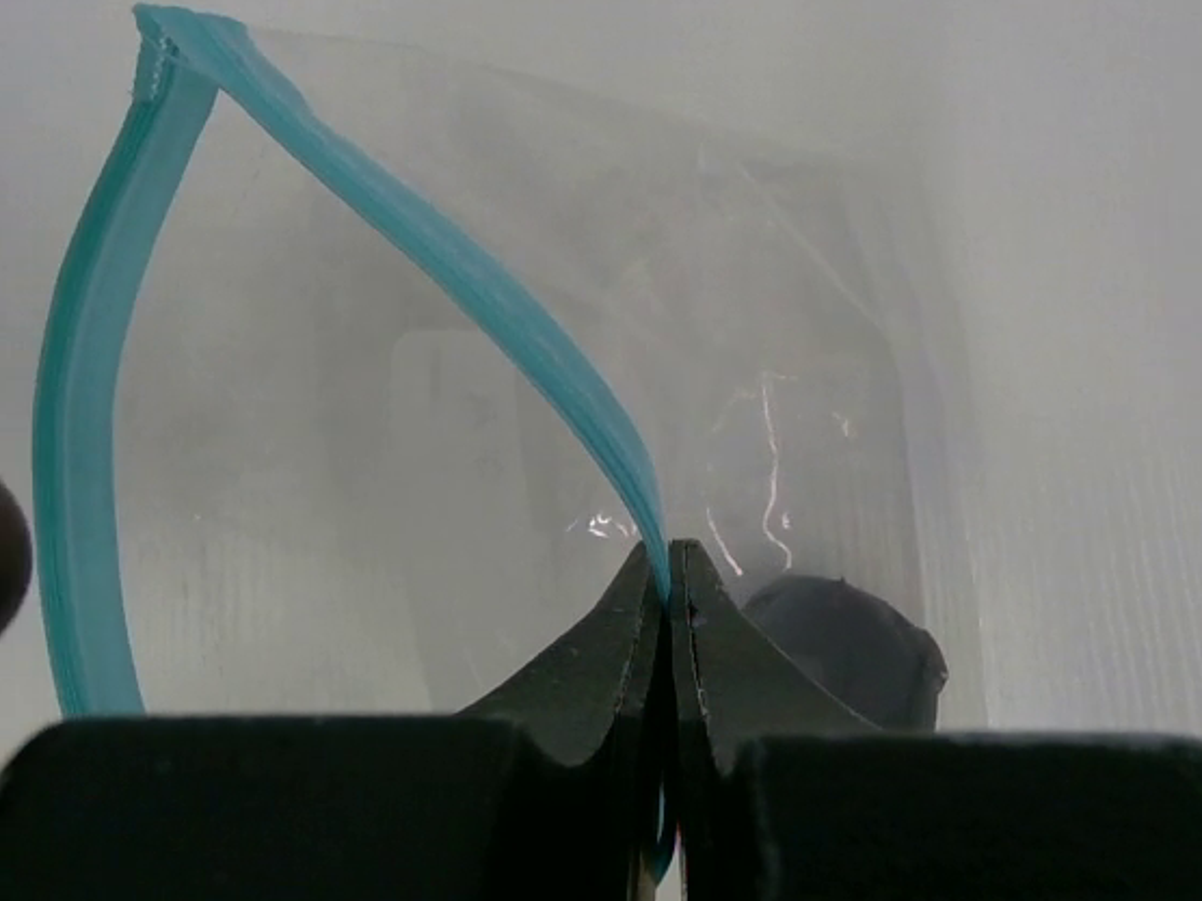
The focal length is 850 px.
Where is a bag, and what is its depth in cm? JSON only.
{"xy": [303, 370], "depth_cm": 24.8}
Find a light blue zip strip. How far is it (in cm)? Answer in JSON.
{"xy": [197, 57], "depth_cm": 25.7}
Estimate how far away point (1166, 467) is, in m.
0.249
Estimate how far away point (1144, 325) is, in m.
0.254
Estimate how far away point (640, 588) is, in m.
0.120
